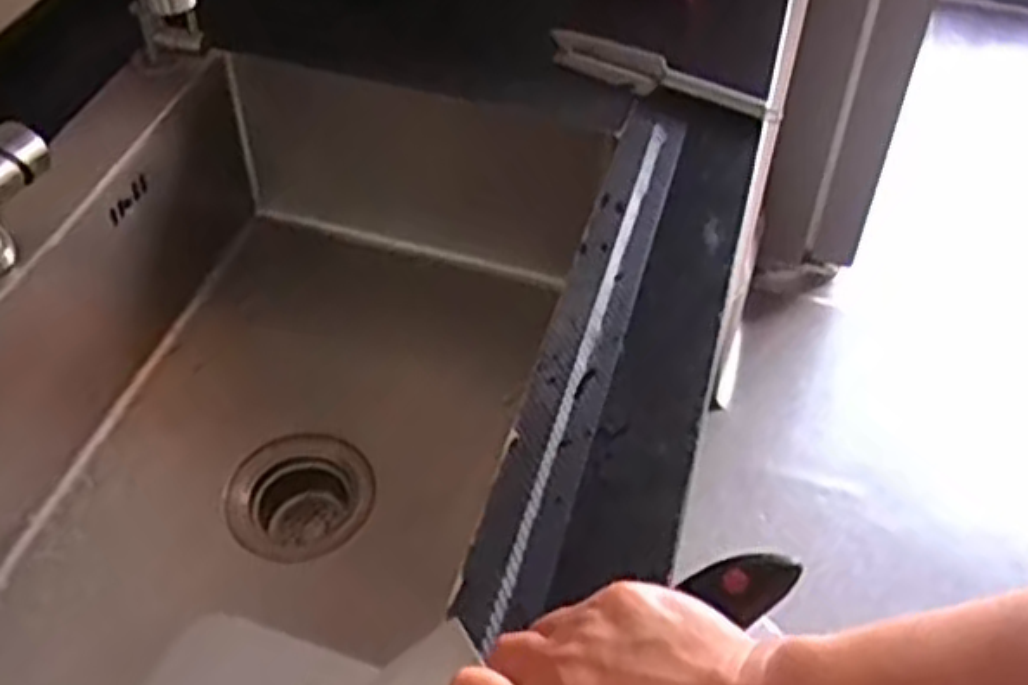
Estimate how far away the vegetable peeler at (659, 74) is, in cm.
87.4
